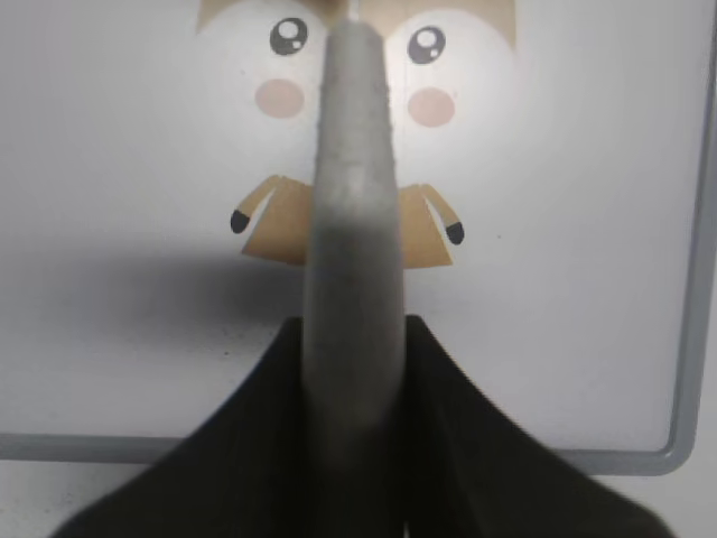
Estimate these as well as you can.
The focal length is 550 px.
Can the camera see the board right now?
Yes
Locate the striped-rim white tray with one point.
Striped-rim white tray not found
